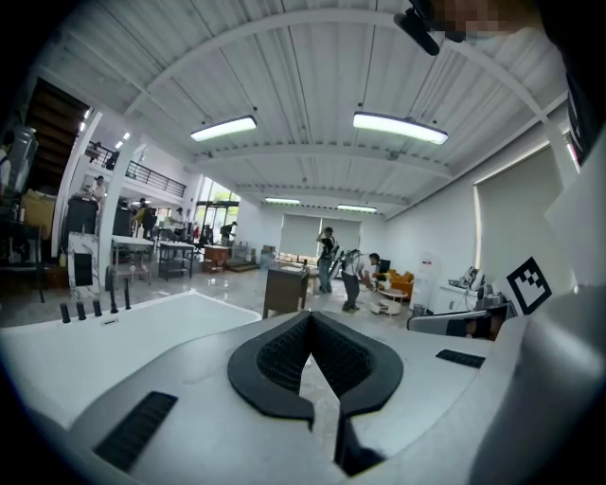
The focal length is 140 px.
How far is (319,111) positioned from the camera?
1.525 m

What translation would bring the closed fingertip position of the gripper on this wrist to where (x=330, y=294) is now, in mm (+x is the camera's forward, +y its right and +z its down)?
(3401, 559, 1280)

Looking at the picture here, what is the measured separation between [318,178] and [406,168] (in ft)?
6.729

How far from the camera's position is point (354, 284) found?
8.026 feet

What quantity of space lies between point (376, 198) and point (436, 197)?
158.1cm

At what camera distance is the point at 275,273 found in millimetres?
1799

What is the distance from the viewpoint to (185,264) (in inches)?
120.69

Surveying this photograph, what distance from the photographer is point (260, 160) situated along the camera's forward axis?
2887 millimetres

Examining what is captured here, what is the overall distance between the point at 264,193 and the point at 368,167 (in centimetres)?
312.8

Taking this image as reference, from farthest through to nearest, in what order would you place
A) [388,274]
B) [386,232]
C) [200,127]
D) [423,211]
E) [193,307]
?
[386,232] → [423,211] → [388,274] → [200,127] → [193,307]

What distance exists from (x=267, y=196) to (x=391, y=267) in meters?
4.969

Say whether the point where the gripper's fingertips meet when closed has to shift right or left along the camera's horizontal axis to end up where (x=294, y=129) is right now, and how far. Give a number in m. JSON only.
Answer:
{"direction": "left", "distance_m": 0.240}

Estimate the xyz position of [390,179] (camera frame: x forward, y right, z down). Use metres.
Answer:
(2.906, 1.896, -1.451)

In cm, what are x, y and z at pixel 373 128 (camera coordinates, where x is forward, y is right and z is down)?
(131.2, 74.7, -131.4)

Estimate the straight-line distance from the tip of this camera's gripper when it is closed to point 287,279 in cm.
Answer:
174.3

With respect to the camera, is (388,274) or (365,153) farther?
(388,274)

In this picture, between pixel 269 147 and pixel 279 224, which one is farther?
pixel 279 224

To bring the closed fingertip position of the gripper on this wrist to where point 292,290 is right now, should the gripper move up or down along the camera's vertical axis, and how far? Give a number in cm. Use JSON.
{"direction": "down", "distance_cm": 56.3}

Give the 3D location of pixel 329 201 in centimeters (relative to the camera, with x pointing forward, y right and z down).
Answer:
(473.2, 72.3, -138.5)

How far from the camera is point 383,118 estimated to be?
1146 millimetres

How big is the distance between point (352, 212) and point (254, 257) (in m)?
4.145

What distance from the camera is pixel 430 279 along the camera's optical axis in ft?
8.091

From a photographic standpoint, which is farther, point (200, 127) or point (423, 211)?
point (423, 211)

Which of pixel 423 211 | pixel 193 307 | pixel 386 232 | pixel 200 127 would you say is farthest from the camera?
pixel 386 232

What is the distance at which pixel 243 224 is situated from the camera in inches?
213.31

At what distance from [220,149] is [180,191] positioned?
3.915 metres

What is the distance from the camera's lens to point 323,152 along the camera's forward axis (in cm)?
215.6
